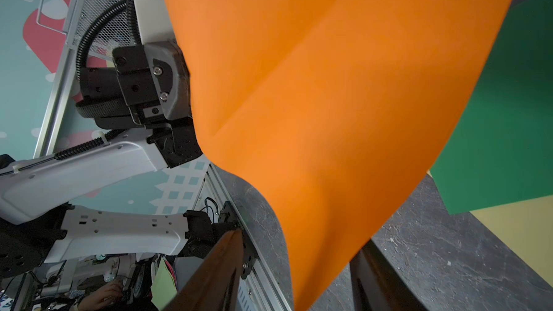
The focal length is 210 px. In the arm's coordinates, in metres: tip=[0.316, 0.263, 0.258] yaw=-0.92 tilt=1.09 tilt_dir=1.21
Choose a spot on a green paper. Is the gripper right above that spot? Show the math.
Green paper: at (517, 152)
Going straight down, the gripper lands at: (434, 232)
Gap right in the picture: about 0.095 m
Gap up in the picture: about 0.076 m
Picture right, in the arm's axes = (cos(yaw), sin(yaw)) = (cos(-0.92), sin(-0.92)) = (0.606, -0.796)
Picture up, in the arm's axes = (-sin(yaw), cos(yaw)) = (0.796, 0.606)
Move = gap right * picture right + gap up * picture up = 0.095 * (0.606, -0.796) + 0.076 * (0.796, 0.606) = (0.118, -0.030) m
Goal = tip + move = (0.316, 0.263) + (0.118, -0.030) = (0.434, 0.233) m
Distance to move = sqrt(0.118^2 + (-0.030)^2) = 0.122 m
Lined up (within 0.02 m)? 0.122 >= 0.02, so no
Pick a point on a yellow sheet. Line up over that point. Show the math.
Yellow sheet: at (538, 225)
Going straight down, the gripper lands at: (434, 232)
Gap right in the picture: about 0.089 m
Gap up in the picture: about 0.009 m
Picture right, in the arm's axes = (cos(yaw), sin(yaw)) = (cos(-0.92), sin(-0.92)) = (0.606, -0.796)
Picture up, in the arm's axes = (-sin(yaw), cos(yaw)) = (0.796, 0.606)
Move = gap right * picture right + gap up * picture up = 0.089 * (0.606, -0.796) + 0.009 * (0.796, 0.606) = (0.061, -0.065) m
Goal = tip + move = (0.316, 0.263) + (0.061, -0.065) = (0.377, 0.198) m
Distance to move = sqrt(0.061^2 + (-0.065)^2) = 0.089 m
Lined up to begin with (within 0.02 m)? 0.089 >= 0.02, so no
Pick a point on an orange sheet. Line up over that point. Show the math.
Orange sheet: at (336, 48)
Going straight down, the gripper lands at: (434, 232)
Gap right in the picture: about 0.049 m, after correcting for the viewing angle (in raw pixels, the point is left of the landing spot)
Gap up in the picture: about 0.059 m
Picture right, in the arm's axes = (cos(yaw), sin(yaw)) = (cos(-0.92), sin(-0.92)) = (0.606, -0.796)
Picture up, in the arm's axes = (-sin(yaw), cos(yaw)) = (0.796, 0.606)
Move = gap right * picture right + gap up * picture up = 0.049 * (0.606, -0.796) + 0.059 * (0.796, 0.606) = (0.077, -0.003) m
Goal = tip + move = (0.316, 0.263) + (0.077, -0.003) = (0.393, 0.260) m
Distance to move = sqrt(0.077^2 + (-0.003)^2) = 0.077 m
Lined up to begin with (within 0.02 m)? 0.077 >= 0.02, so no
